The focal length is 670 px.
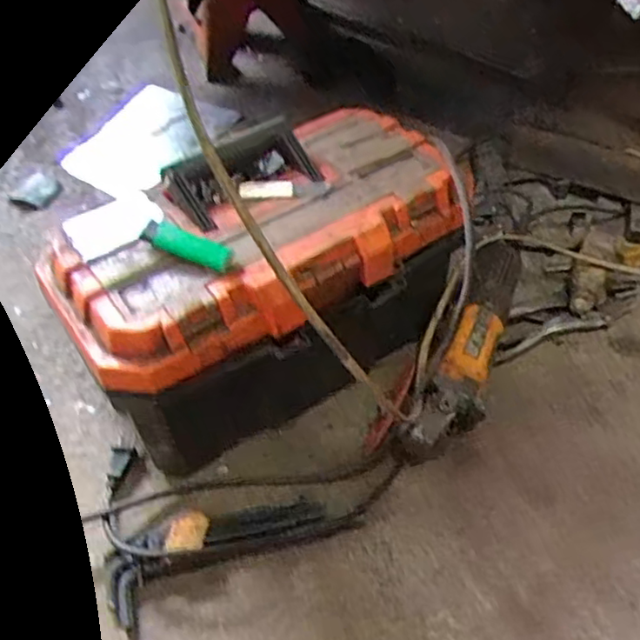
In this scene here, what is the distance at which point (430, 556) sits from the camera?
594 millimetres

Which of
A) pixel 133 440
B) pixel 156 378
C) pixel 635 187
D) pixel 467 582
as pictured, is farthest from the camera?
pixel 635 187

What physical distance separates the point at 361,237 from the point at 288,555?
0.286 meters

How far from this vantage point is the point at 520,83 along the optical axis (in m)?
1.278

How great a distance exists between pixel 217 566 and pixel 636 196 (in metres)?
0.693

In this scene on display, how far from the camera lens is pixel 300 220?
1.943 feet

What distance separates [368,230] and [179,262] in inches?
6.31

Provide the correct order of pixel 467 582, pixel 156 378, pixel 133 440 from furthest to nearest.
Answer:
1. pixel 133 440
2. pixel 467 582
3. pixel 156 378

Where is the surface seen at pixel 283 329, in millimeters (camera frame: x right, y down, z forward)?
(-30, 8, 552)

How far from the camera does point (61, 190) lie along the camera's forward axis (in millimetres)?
1028

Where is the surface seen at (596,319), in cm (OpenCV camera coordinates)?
(31.3, 0.0, 75.8)

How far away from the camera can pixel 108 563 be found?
59.0 cm

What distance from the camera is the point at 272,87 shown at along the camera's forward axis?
1304mm

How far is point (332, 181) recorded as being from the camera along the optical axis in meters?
0.620

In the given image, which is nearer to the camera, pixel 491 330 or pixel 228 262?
pixel 228 262

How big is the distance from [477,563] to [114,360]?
1.167 ft

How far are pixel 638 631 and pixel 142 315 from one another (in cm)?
47.6

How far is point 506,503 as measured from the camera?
24.66 inches

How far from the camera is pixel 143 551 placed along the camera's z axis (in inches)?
22.62

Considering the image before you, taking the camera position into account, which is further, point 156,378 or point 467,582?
point 467,582

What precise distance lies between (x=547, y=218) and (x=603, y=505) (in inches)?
15.03

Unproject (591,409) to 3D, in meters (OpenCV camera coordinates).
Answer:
(0.284, 0.093, 0.701)

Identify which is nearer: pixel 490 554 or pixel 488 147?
pixel 490 554
